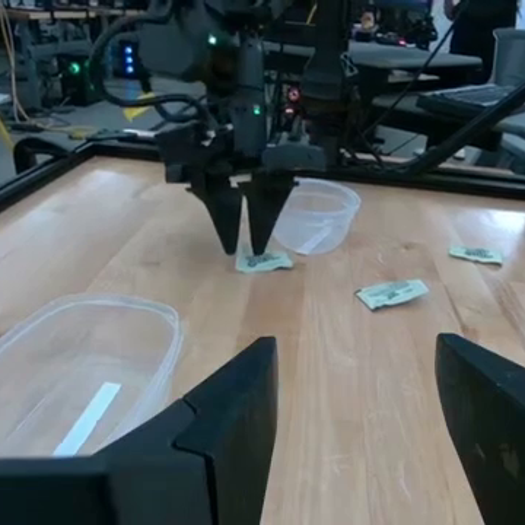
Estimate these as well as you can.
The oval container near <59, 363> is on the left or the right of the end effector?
Left.
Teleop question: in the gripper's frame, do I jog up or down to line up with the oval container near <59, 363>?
Down.
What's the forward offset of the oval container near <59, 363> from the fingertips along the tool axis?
18.9 cm.
